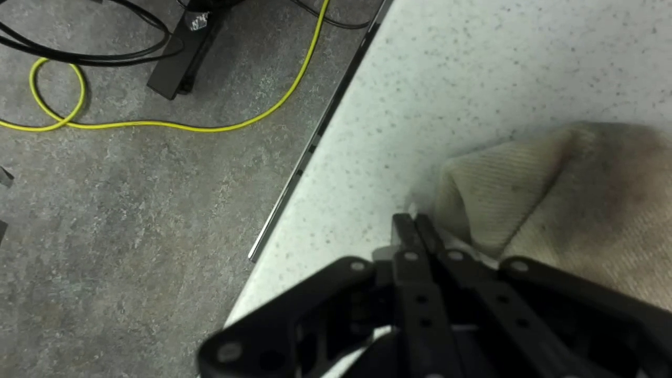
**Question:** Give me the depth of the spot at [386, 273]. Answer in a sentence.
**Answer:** Relative to the camera, the spot at [386, 273] sits at a depth of 12.6 cm.

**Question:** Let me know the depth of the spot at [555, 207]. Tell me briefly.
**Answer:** The spot at [555, 207] sits 15.9 cm from the camera.

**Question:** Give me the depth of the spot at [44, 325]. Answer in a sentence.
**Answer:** The image puts the spot at [44, 325] at a depth of 123.1 cm.

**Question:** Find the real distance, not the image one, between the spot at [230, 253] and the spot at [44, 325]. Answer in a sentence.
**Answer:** The spot at [230, 253] and the spot at [44, 325] are 67.2 cm apart.

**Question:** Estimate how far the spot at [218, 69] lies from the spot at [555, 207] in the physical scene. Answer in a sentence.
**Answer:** The vector from the spot at [555, 207] to the spot at [218, 69] has a length of 100.2 cm.

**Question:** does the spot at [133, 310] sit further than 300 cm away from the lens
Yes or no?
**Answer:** No.

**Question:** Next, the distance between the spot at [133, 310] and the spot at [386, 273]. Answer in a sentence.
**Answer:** The spot at [133, 310] and the spot at [386, 273] are 130.4 cm apart.

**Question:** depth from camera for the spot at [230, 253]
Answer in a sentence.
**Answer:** From where the picture was taken, the spot at [230, 253] is about 113.7 cm away.

